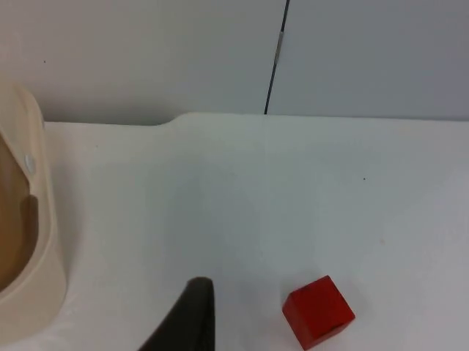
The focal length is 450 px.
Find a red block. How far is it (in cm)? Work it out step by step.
Location: (318, 311)
Edge pixels: (290, 326), (342, 297)
Apparent span = sqrt((342 - 290)^2 + (326 - 297)^2) = 60 px
Real span: about 6.5 cm
Distance = focal length * real span / apparent span = 450 * 6.5 / 60 = 48.8 cm
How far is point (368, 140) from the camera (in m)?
0.659
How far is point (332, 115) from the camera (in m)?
0.681
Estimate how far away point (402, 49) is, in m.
0.579
